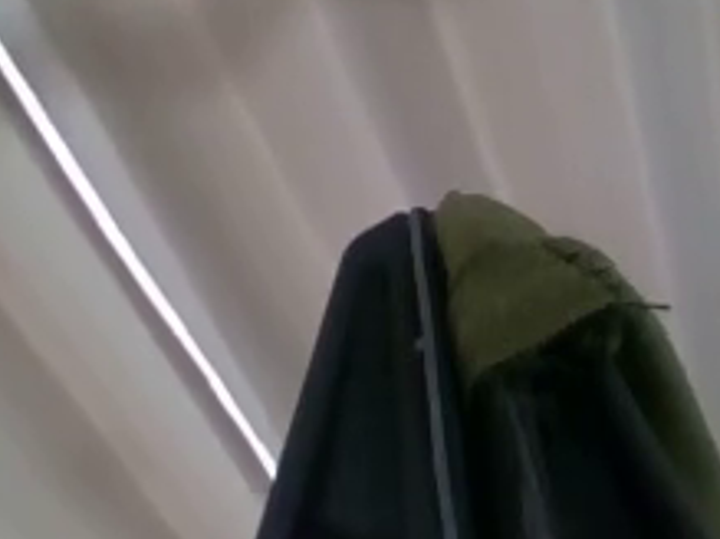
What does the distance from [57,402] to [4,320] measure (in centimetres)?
9.5

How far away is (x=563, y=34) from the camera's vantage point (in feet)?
2.52

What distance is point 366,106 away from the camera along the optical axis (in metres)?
0.76

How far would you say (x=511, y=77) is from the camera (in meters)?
0.79

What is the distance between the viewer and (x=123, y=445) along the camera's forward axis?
93.7 cm

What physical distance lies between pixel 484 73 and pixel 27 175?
33.1 cm

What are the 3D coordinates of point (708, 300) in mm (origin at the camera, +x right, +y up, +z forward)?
(313, -28, 967)

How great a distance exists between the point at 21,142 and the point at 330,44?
21.7 cm

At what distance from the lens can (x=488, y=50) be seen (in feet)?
2.54

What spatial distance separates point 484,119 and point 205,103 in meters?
0.21

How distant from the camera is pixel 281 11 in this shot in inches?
27.91

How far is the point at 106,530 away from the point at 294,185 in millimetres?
394

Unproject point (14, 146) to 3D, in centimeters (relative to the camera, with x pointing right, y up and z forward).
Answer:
(-23.2, 8.2, 71.8)

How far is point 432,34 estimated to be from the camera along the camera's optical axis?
0.75 m

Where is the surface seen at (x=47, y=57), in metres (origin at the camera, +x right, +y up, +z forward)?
(-0.199, 0.134, 0.681)

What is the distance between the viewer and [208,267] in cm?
81.6

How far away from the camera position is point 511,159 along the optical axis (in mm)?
836
